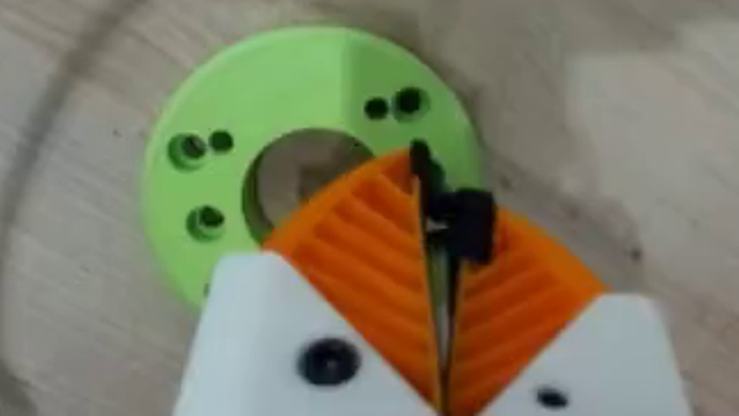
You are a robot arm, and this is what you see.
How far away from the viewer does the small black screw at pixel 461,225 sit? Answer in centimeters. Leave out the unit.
18.1
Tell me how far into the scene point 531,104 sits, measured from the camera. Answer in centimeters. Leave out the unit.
22.9
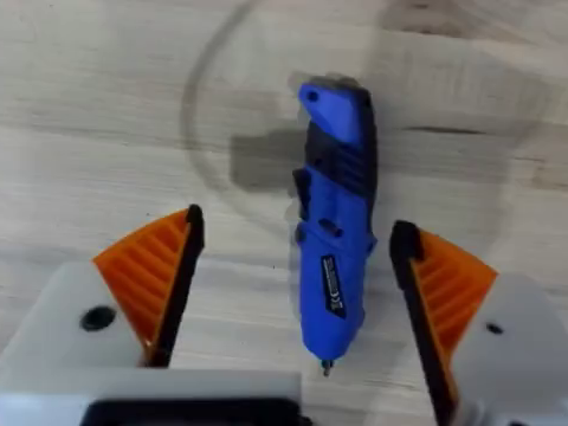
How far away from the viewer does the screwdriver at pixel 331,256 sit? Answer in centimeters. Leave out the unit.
28.4
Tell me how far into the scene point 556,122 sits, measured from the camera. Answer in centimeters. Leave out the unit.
28.0
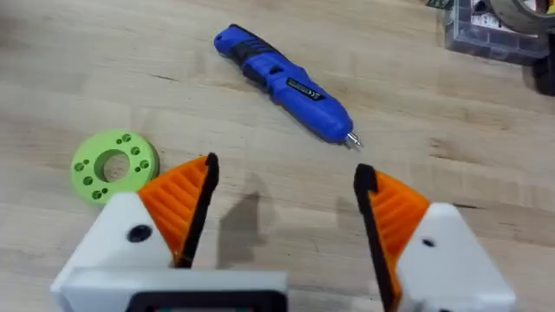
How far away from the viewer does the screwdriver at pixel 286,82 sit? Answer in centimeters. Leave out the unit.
37.3
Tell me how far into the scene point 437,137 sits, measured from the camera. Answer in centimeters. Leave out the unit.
41.5
